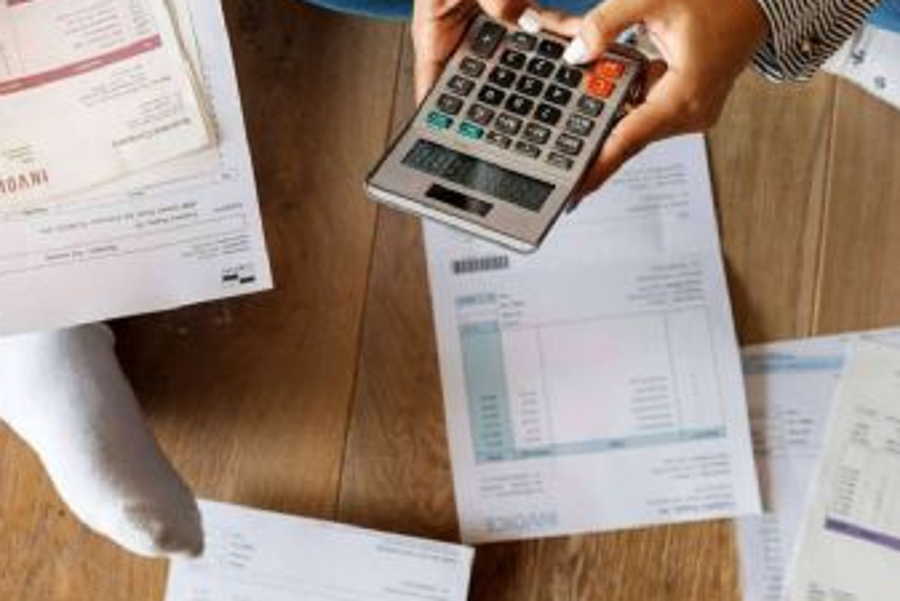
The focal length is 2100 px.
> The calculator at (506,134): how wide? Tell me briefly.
Something like 10 cm.
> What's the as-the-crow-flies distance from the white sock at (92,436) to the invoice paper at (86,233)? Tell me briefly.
About 13 cm apart.
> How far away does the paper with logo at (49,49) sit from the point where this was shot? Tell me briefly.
Depth: 126 cm.
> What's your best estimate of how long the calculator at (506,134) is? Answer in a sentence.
It comes to about 15 cm.
